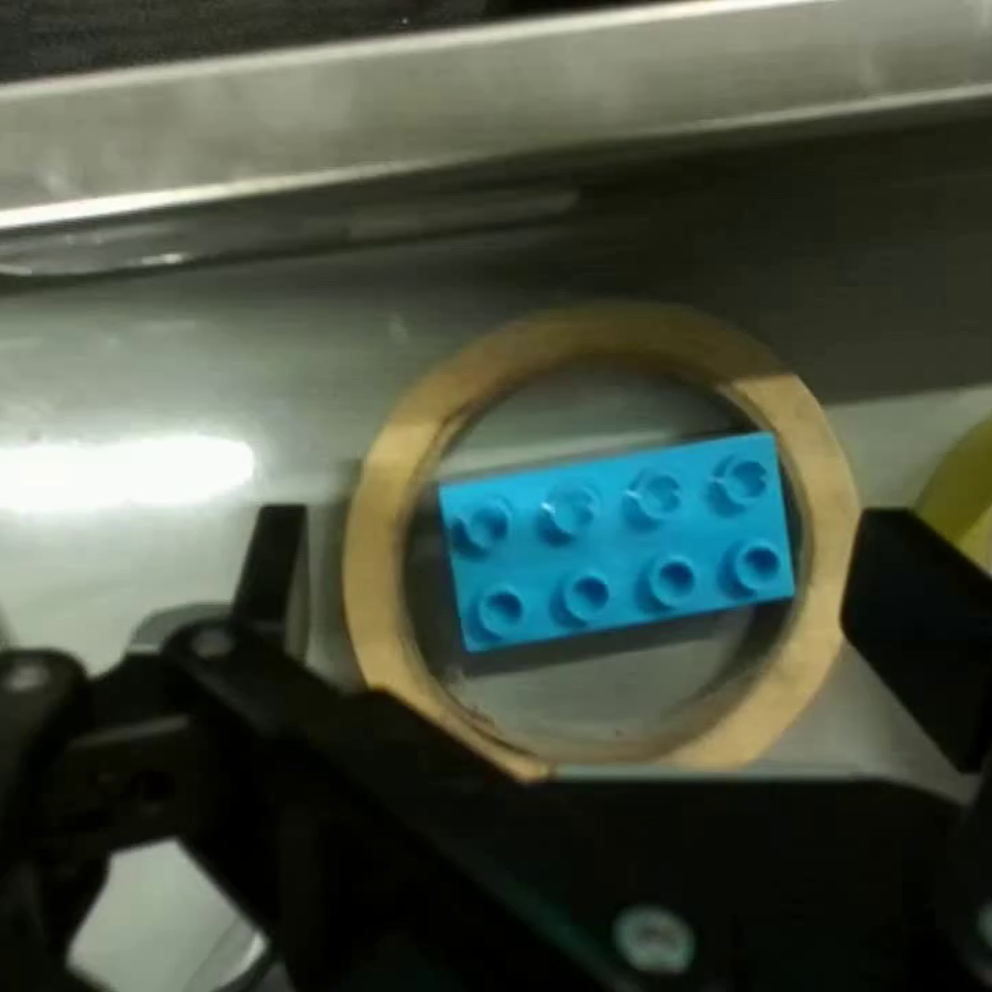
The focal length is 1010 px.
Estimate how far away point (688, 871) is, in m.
0.078
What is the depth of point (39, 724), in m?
0.098
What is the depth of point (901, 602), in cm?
14.6
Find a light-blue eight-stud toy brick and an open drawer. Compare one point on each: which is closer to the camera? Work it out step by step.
Light-blue eight-stud toy brick: at (622, 539), depth ≈ 22.6 cm
Open drawer: at (341, 139), depth ≈ 16.2 cm
Comparison: 16.2 < 22.6
Answer: open drawer
